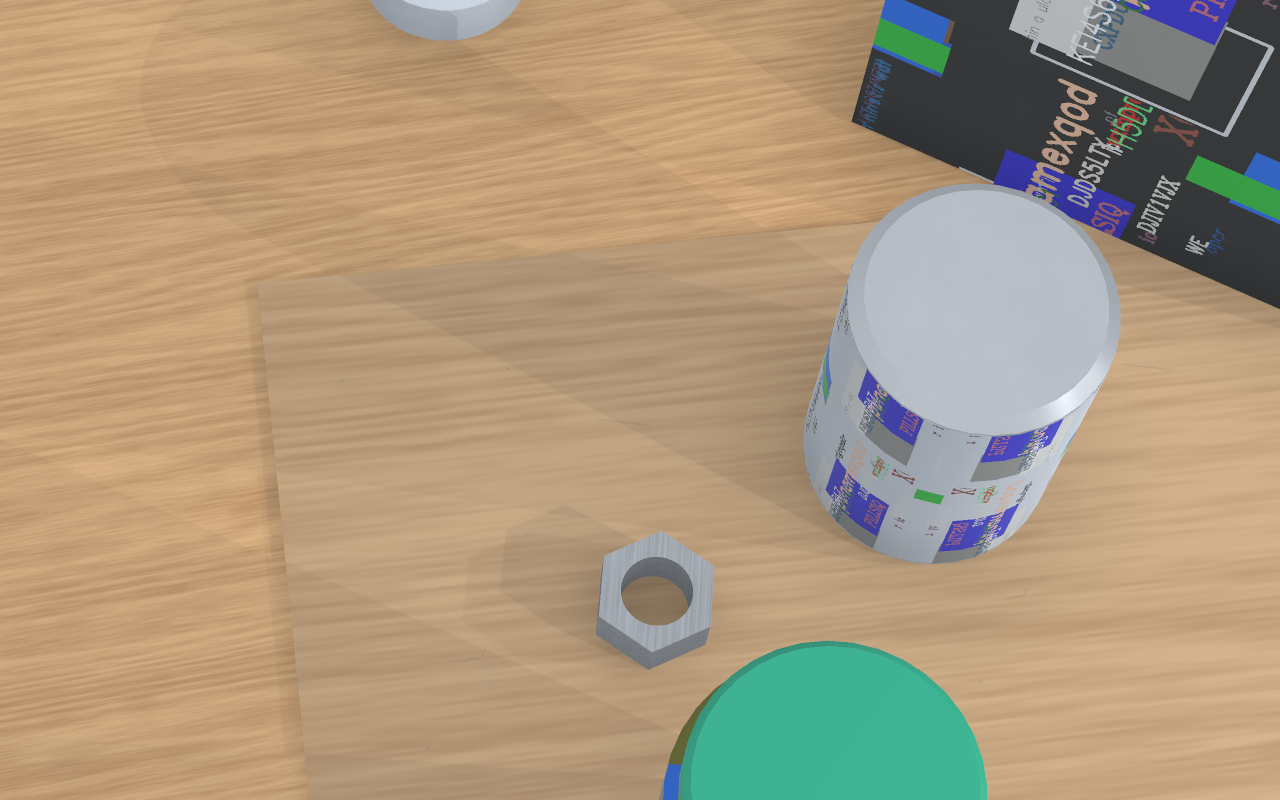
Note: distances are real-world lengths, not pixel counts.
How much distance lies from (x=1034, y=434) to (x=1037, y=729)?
115 mm

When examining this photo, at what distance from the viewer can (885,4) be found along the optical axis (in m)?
0.863

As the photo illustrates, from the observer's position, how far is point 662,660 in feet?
2.804

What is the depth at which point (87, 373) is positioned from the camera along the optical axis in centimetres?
88.4

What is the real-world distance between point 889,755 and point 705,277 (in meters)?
0.243

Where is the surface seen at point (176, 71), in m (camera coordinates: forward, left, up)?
(0.925, 0.145, 0.103)

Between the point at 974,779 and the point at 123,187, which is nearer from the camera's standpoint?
the point at 974,779

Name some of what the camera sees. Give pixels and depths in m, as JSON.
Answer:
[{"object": "can", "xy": [958, 371], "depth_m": 0.779}]

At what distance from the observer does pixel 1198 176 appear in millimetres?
869

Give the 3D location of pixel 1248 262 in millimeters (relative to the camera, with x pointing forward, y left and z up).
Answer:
(899, -185, 42)

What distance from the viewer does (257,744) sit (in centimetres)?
84.4

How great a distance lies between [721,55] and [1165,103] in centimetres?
15.9

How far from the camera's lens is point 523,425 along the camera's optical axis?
2.901ft

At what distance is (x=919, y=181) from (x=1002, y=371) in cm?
15.9

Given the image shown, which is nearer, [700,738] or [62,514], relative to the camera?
[700,738]

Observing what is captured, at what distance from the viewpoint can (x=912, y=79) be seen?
89.2 cm

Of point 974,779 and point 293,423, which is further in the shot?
point 293,423

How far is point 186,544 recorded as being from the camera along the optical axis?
2.840ft
